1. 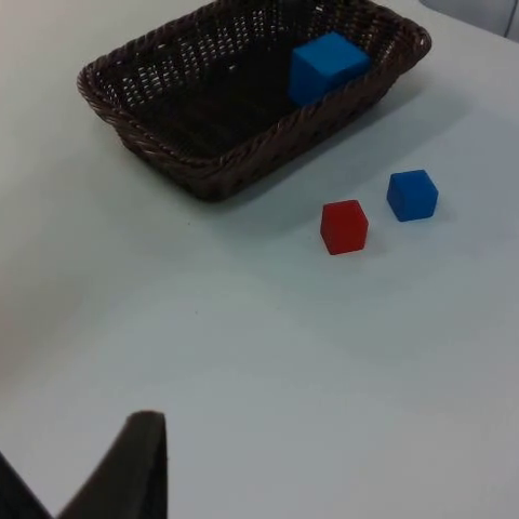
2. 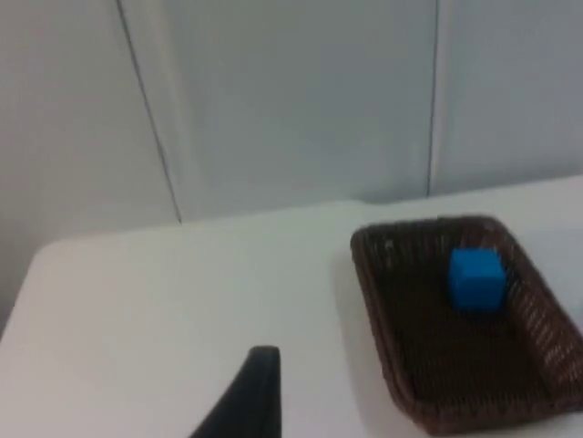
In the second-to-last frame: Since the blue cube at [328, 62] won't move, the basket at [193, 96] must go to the right in the image to meet it.
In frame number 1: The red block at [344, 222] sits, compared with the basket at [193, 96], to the right in the photo.
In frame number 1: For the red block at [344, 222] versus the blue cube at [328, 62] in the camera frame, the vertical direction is down.
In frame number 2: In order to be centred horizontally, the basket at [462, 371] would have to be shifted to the left.
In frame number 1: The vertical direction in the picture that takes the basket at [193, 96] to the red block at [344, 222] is down.
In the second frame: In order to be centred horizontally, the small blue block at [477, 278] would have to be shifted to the left.
